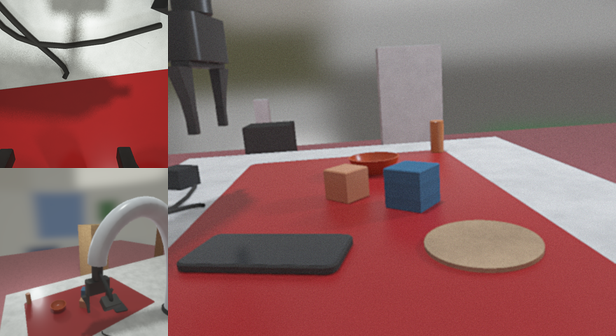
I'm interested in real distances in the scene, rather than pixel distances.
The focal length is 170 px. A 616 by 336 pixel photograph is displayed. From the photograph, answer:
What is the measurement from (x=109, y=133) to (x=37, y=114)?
10.4 centimetres

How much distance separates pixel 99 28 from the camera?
0.592ft

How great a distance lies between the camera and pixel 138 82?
0.208 m

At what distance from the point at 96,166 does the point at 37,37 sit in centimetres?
21.1

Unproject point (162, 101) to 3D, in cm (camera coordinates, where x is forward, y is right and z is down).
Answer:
(22.0, 10.2, 2.2)

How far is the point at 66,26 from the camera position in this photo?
0.586 ft

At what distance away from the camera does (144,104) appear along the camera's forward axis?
0.221 meters

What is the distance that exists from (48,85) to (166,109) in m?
0.158

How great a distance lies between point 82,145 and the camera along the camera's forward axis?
0.814 ft

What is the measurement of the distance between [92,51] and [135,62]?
0.171 ft

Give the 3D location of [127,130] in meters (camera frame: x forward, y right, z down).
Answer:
(0.238, 0.061, 0.065)

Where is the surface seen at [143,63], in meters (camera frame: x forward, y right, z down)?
(0.198, 0.069, -0.024)

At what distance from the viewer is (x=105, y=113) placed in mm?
226

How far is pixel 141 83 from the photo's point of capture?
0.209 meters

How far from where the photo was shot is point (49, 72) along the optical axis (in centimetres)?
19.9

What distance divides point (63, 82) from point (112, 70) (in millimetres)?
61

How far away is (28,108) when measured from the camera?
0.717 feet
